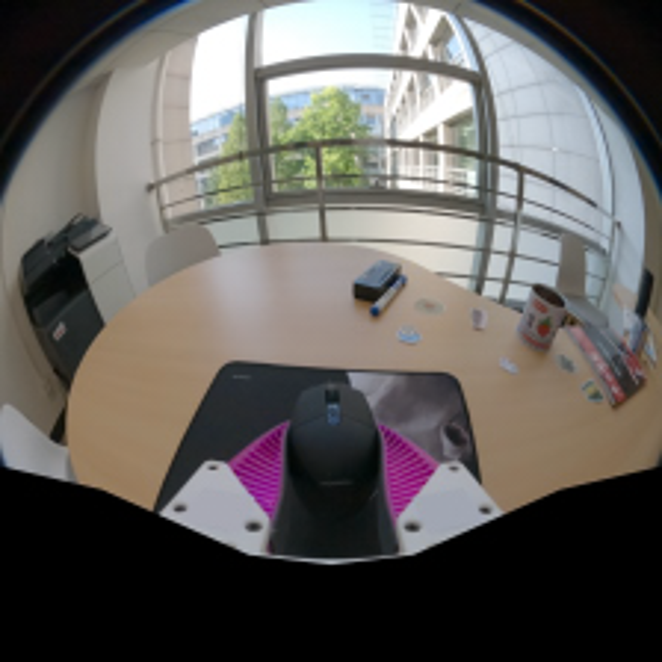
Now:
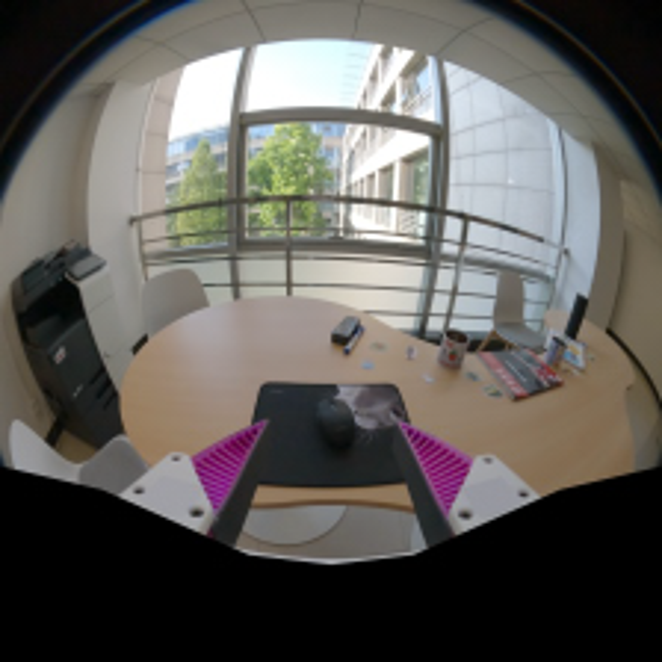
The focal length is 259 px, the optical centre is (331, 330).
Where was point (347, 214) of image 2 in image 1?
[387, 159]
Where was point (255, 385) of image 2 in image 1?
[216, 365]
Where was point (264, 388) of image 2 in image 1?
[224, 371]
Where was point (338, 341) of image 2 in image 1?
[363, 295]
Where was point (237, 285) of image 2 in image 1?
[267, 241]
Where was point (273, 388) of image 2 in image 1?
[238, 371]
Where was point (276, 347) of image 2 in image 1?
[268, 305]
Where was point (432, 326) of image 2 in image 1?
[489, 293]
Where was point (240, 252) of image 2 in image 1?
[269, 207]
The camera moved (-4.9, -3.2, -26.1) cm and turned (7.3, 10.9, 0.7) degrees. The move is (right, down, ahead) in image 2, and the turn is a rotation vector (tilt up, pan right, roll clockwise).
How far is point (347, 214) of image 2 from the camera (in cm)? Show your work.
Match in image 1: (387, 159)
Lens distortion: too large to triangulate
Estimated depth ~ 170.2 cm
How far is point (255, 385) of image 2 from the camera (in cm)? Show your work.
Match in image 1: (216, 365)
Lens distortion: too large to triangulate
Estimated depth ~ 54.5 cm
